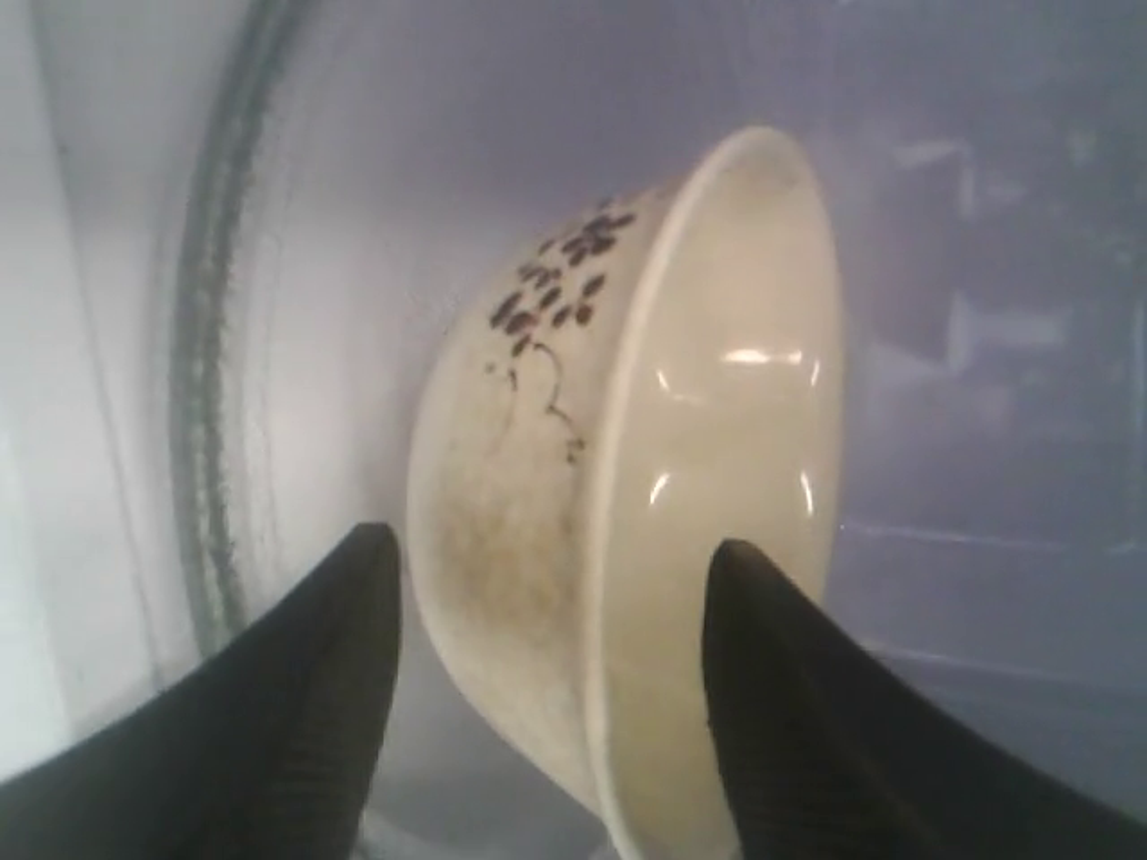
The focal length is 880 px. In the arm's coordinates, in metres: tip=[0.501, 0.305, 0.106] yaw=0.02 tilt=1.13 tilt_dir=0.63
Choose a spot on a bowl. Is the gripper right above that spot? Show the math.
Bowl: at (719, 377)
Spot straight below the gripper: (495, 623)
Error right in the picture ≈ 0.070 m
Error up in the picture ≈ 0.049 m
Picture right, in the arm's axes = (cos(yaw), sin(yaw)) = (cos(0.02), sin(0.02)) = (1.000, 0.020)
Picture up, in the arm's axes = (-sin(yaw), cos(yaw)) = (-0.020, 1.000)
Move = error right × picture right + error up × picture up = 0.070 × (1.000, 0.020) + 0.049 × (-0.020, 1.000) = (0.069, 0.050) m
New position = tip + move = (0.501, 0.305) + (0.069, 0.050) = (0.570, 0.355) m
Length of the move = √(0.069² + 0.050²) = 0.085 m
Lined up (within 0.02 m)? 0.085 ≥ 0.02, so no
